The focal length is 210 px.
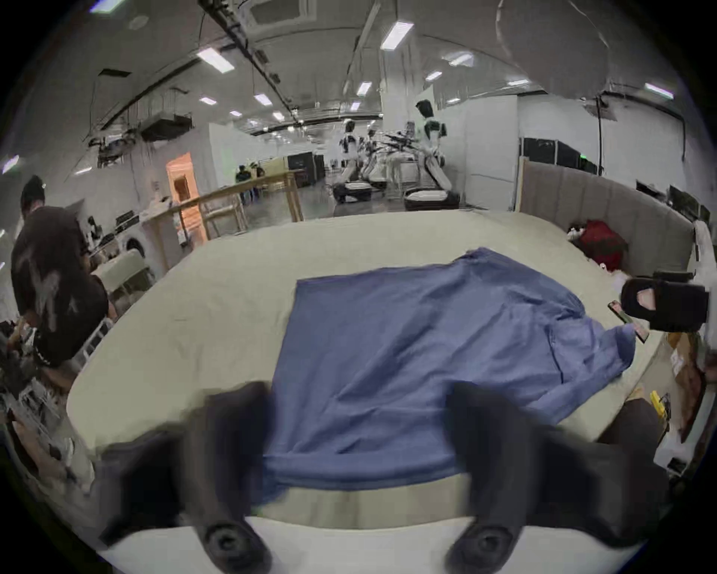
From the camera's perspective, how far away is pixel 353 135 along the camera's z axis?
118.66 inches

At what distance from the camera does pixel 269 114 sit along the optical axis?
18.396 ft

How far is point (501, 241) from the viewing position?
2.137 ft

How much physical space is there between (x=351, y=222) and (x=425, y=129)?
2007 mm

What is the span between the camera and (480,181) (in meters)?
2.56

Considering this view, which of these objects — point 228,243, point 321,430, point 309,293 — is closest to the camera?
point 321,430

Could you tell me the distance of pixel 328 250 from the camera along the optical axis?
26.52 inches

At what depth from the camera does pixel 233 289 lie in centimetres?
51.7

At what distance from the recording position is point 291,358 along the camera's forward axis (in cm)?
30.7

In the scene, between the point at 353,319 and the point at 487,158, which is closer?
the point at 353,319

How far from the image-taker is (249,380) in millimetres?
274

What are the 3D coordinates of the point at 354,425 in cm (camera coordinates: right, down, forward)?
(-0.4, 15.4, 20.6)

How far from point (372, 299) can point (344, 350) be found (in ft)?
0.45

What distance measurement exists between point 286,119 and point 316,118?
1154mm

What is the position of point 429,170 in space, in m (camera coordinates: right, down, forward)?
(0.880, -1.451, 2.290)

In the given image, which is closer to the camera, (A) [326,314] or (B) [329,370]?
(B) [329,370]

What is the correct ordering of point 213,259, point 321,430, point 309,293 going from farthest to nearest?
1. point 213,259
2. point 309,293
3. point 321,430

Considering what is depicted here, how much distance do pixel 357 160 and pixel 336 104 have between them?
17.874ft

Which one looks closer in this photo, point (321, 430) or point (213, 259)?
point (321, 430)

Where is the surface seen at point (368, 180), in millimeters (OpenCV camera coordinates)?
(212, -2361, 4283)

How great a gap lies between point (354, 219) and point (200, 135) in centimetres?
704.2

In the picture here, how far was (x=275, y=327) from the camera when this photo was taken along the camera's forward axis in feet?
1.24

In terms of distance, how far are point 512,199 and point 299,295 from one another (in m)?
2.98
